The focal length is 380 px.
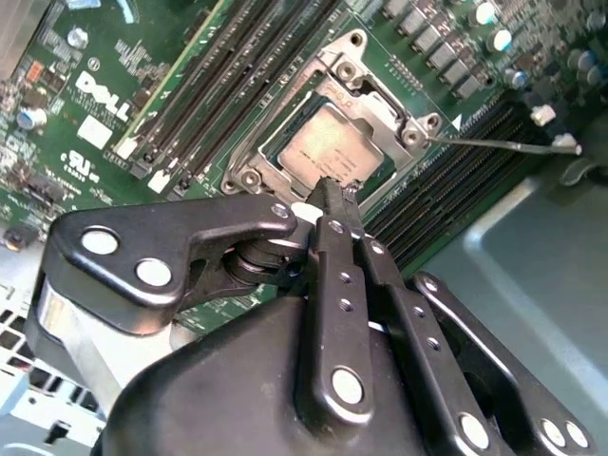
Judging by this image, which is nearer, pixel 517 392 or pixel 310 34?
pixel 517 392

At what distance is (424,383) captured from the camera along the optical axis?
0.240 ft

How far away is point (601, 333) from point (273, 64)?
17.3 centimetres

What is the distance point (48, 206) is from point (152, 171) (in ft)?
0.217

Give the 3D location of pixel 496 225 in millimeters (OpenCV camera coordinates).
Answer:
(110, 0, 212)

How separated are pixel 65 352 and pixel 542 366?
159mm

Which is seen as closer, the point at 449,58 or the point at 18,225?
the point at 449,58

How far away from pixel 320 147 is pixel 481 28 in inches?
3.61

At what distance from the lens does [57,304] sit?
0.230 ft

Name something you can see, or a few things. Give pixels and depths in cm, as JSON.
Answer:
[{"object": "cpu cover", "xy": [370, 106], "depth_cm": 17.1}, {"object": "thin silvery lever", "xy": [494, 144], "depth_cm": 18.6}]

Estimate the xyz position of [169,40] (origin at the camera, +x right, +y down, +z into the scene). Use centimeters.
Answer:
(-6.0, -8.3, 16.7)

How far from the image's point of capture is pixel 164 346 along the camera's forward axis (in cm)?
7.0

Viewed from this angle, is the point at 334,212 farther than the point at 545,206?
No

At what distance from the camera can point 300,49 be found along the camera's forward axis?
17.0 cm

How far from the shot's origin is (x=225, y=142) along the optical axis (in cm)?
18.6

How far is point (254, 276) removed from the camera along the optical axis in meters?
0.111

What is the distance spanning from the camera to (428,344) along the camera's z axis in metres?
0.083

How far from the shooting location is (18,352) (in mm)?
220
